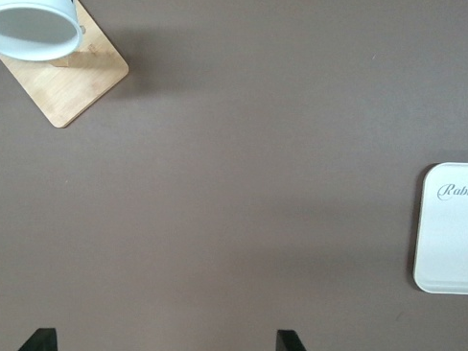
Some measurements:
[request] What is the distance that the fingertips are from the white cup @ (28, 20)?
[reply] 33.5 cm
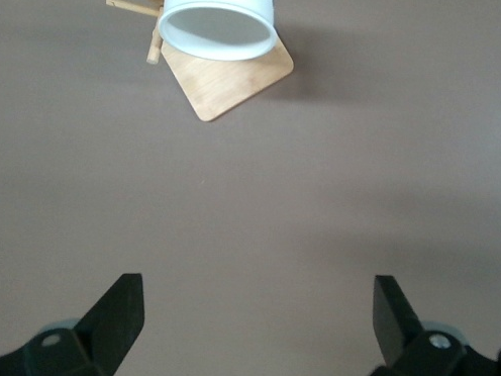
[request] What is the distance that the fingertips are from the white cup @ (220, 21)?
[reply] 22.0 cm
